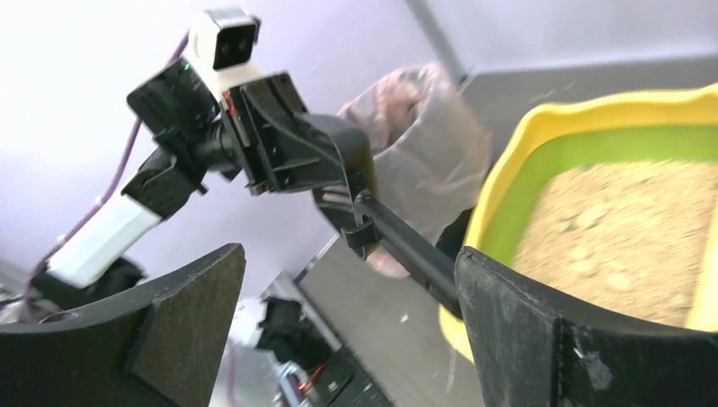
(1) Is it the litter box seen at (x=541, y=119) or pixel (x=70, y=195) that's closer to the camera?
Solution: The litter box seen at (x=541, y=119).
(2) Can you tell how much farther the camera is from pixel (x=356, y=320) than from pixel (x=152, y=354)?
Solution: ~58.5 centimetres.
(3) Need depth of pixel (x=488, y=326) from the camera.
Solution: ~11.2 centimetres.
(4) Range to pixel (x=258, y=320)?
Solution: ~57.0 centimetres.
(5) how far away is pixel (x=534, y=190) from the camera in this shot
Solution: ~55.3 centimetres.
